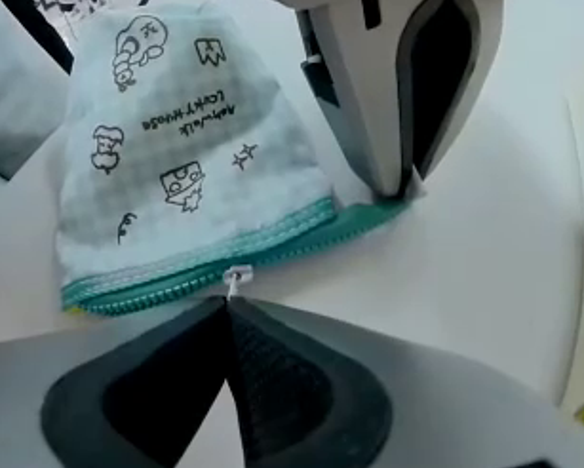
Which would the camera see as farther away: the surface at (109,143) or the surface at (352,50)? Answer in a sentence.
The surface at (109,143) is farther.
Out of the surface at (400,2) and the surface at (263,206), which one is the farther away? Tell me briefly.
Probably the surface at (263,206).
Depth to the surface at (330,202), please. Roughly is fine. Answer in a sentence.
It's roughly 5 inches from the lens.
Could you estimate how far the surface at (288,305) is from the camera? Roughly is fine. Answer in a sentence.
The depth is 5 inches.
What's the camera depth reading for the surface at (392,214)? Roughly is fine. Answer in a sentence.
I'd say 6 inches.
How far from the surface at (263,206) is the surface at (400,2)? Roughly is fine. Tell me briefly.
Looks like 4 inches.
